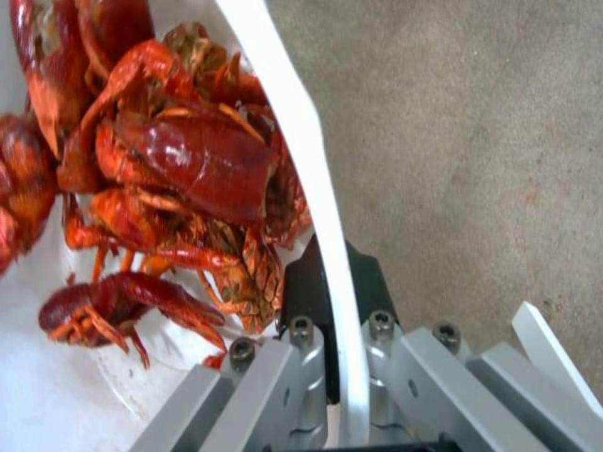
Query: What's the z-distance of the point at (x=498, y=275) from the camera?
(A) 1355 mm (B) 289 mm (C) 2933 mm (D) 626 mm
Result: D
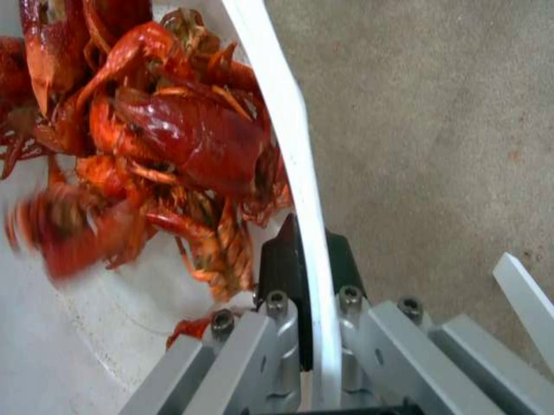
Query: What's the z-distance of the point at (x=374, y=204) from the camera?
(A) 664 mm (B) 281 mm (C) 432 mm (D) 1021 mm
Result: A
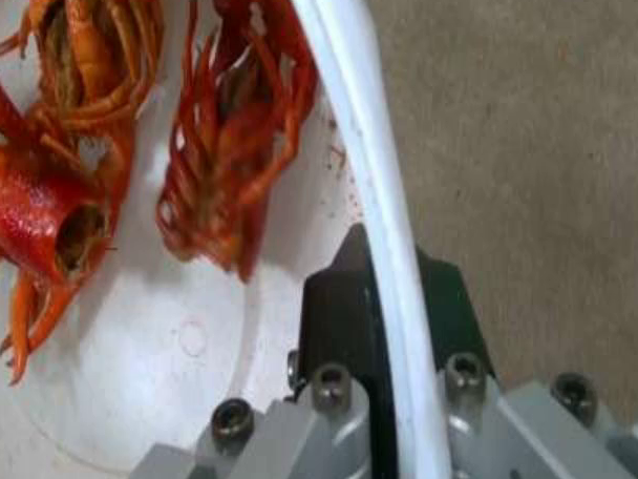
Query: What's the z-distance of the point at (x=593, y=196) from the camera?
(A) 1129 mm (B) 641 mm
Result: B
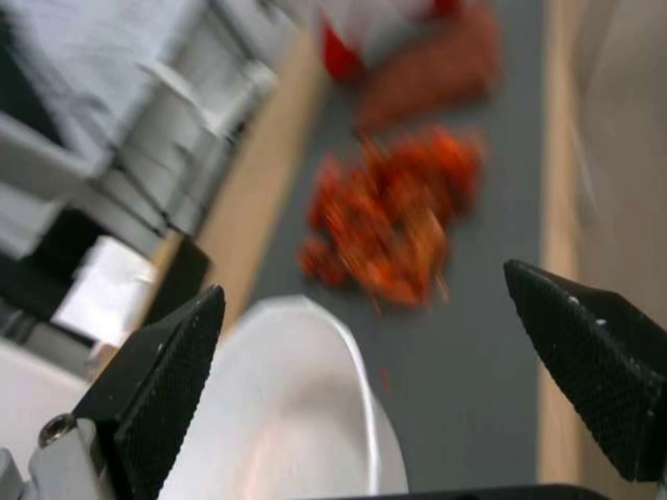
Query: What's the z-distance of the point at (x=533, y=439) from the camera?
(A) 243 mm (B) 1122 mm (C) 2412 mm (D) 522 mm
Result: A
